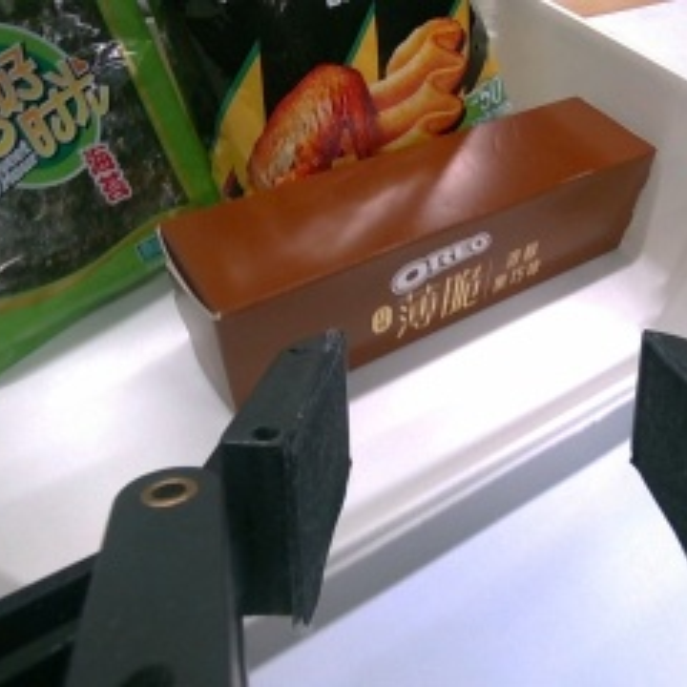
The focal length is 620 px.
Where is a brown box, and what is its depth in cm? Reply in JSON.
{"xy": [376, 250], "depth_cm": 19.4}
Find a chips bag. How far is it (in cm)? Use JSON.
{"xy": [10, 138], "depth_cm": 20.2}
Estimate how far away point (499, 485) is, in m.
0.186
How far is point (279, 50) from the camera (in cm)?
20.0
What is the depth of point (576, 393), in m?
0.228
